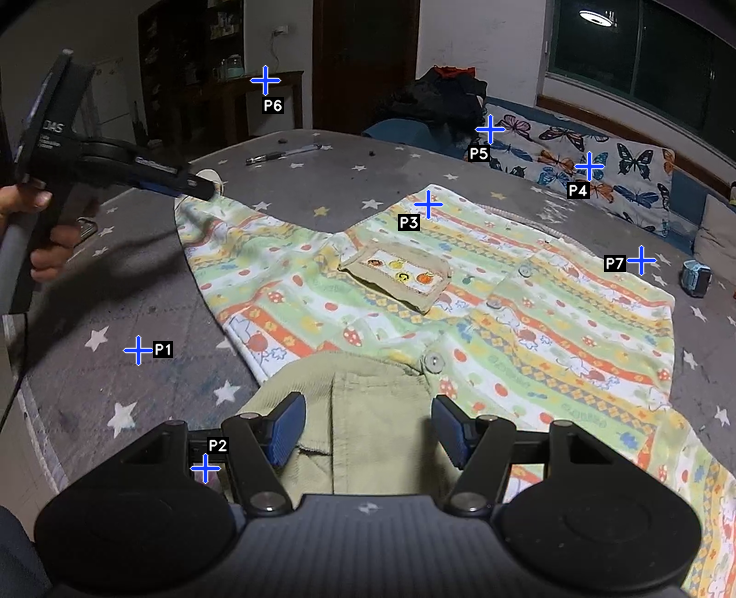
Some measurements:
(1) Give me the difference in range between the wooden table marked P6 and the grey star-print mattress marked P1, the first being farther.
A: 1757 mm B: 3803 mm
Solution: A
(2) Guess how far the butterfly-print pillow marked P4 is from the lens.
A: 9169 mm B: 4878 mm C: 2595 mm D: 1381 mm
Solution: D
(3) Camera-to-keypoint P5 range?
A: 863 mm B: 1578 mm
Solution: B
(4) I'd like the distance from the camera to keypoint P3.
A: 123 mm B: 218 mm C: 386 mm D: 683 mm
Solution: C
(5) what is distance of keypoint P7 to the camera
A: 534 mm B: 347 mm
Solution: B
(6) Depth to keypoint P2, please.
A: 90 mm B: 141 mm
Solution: B
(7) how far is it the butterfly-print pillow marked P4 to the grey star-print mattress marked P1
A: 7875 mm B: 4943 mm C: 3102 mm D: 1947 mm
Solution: D
